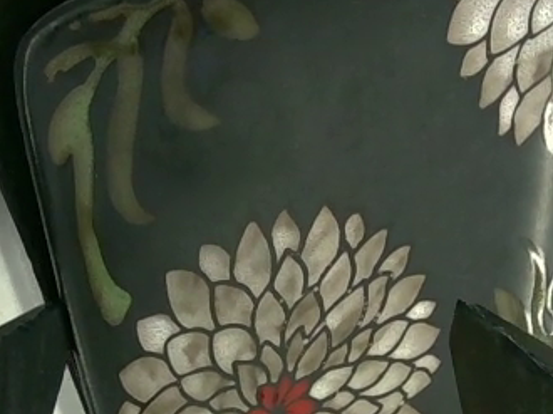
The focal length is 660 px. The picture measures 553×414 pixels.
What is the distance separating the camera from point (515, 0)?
197 millimetres

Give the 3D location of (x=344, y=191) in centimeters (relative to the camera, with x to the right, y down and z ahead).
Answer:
(2.0, -0.4, 19.6)

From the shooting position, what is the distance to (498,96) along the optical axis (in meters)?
0.214

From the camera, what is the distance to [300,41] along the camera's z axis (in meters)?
0.163

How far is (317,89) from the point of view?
174 mm

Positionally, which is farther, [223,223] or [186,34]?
[223,223]

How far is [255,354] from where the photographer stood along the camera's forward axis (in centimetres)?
19.9

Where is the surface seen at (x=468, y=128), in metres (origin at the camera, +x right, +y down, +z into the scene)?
(0.062, -0.025, 0.213)

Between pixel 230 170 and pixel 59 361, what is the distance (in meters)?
0.063

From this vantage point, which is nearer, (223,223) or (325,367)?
(223,223)

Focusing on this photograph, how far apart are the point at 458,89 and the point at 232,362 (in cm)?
10.9

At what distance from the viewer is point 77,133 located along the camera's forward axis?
0.452ft

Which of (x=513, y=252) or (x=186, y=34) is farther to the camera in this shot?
(x=513, y=252)

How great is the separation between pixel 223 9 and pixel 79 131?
0.041 m

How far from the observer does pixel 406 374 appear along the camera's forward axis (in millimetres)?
240

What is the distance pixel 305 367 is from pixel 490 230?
0.085m

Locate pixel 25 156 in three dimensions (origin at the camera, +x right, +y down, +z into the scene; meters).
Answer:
(-0.053, -0.010, 0.139)

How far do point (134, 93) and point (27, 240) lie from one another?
0.042m

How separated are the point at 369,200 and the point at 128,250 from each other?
7.9 centimetres

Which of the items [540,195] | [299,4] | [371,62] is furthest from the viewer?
[540,195]

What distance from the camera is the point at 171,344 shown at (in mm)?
177

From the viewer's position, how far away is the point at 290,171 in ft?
0.595

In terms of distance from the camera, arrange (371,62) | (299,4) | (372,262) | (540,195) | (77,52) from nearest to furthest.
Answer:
(77,52) < (299,4) < (371,62) < (372,262) < (540,195)
